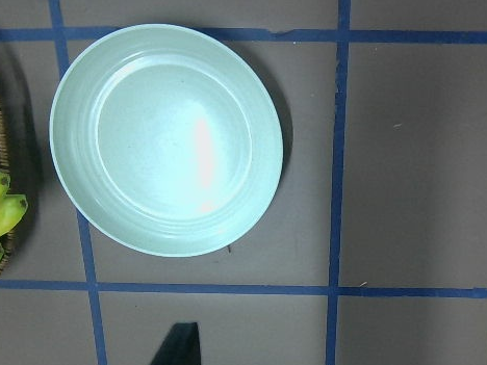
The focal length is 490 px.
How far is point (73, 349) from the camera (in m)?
0.503
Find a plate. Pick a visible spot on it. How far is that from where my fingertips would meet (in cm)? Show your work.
Where the fingertips would meet: pixel (345, 331), depth ≈ 15.9 cm
Plate: pixel (168, 139), depth ≈ 42.6 cm
Forward = object depth - fingertip depth = 42.6 - 15.9 = 26.7 cm
Right of the fingertips ≈ -13.6 cm
Down from the fingertips ≈ -10.3 cm
Total distance = sqrt(forward^2 + right^2 + down^2) = sqrt(26.7^2 + (-13.6)^2 + (-10.3)^2) = 31.7 cm
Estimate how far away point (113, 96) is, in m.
0.412
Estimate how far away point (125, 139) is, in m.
0.425
